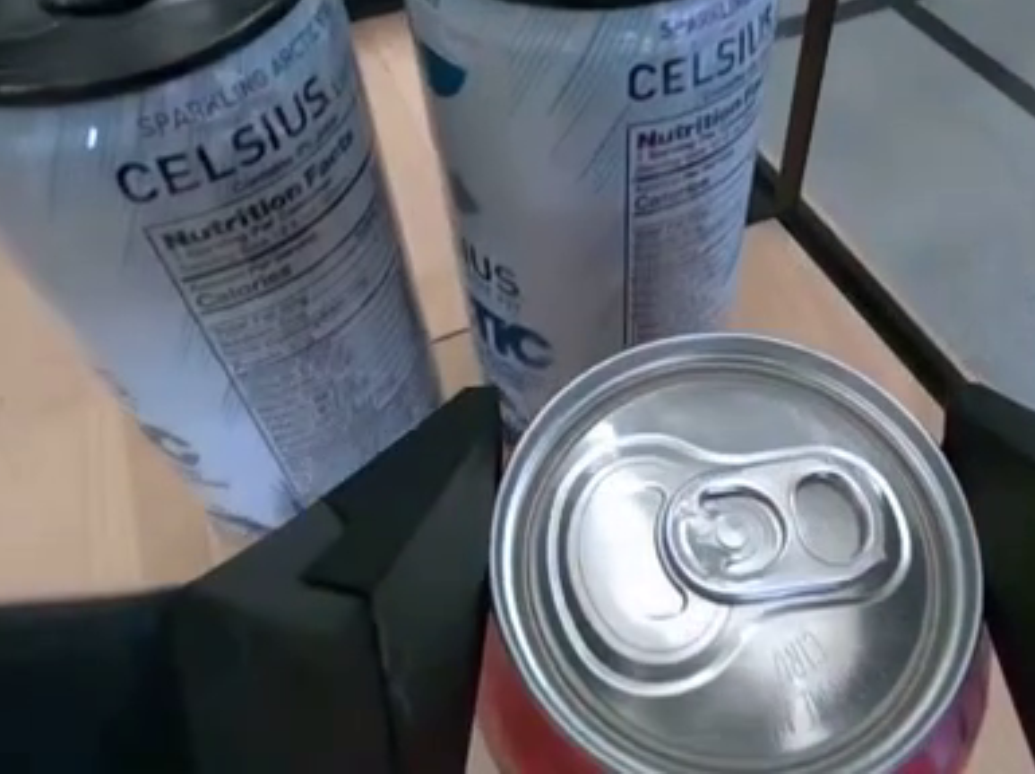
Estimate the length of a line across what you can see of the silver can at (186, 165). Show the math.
Physical size ≈ 5.6 cm
Edges: (38, 286), (350, 34)
Size in the image = √((350 - 38)² + (286 - 34)²) = 401 px
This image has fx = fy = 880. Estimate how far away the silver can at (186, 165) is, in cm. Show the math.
Depth = focal length · physical size / size in the image = 880 · 5.6 / 401 = 12.3 cm
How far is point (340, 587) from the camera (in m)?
0.061
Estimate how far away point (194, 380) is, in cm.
13.4
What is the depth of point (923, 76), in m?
1.908
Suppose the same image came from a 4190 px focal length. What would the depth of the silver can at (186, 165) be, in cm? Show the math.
Depth = focal length · physical size / size in the image = 4190 · 5.6 / 401 = 58.5 cm
